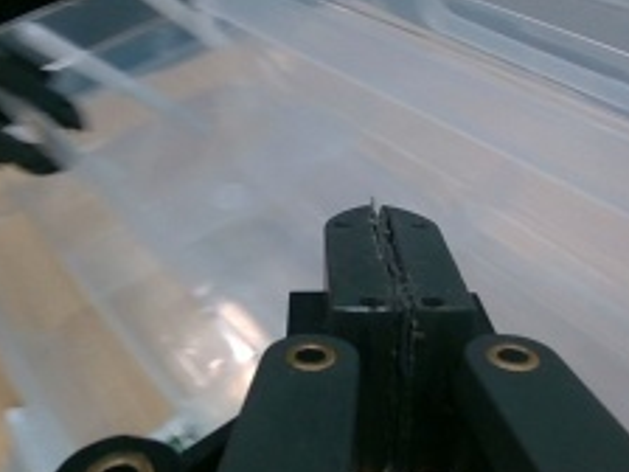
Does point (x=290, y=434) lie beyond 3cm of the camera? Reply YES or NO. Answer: YES.
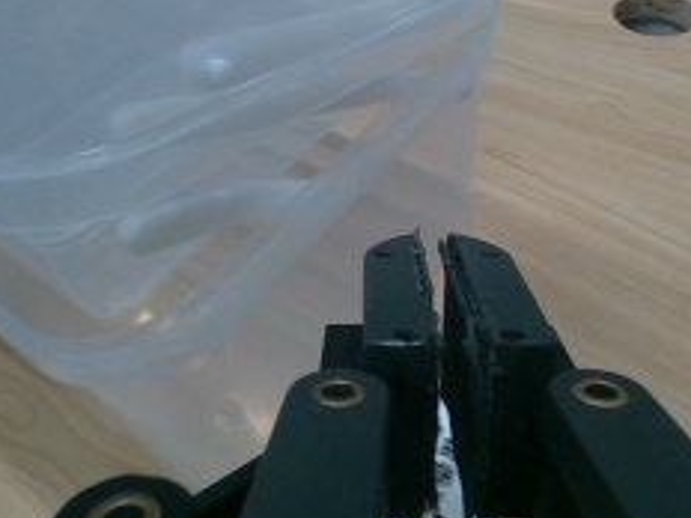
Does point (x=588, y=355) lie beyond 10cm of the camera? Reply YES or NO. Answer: YES.
